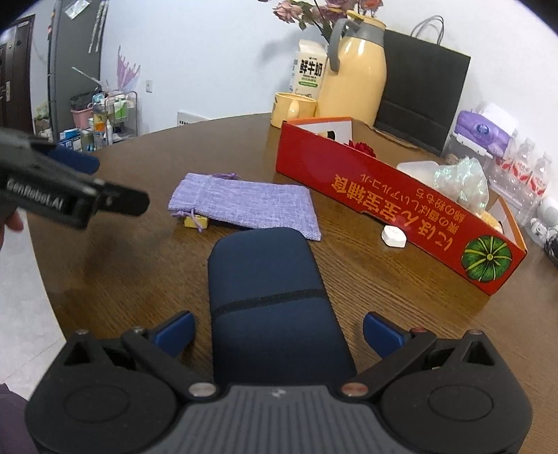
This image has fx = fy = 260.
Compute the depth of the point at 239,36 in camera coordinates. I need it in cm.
Estimated at 76.9 centimetres.

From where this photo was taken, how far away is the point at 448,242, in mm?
238 millimetres, roughly.

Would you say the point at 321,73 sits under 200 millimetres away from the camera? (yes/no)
No

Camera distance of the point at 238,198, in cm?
26.1 centimetres.

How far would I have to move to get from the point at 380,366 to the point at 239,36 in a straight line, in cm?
Somewhere around 115.7 centimetres.

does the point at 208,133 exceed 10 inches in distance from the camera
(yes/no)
Yes

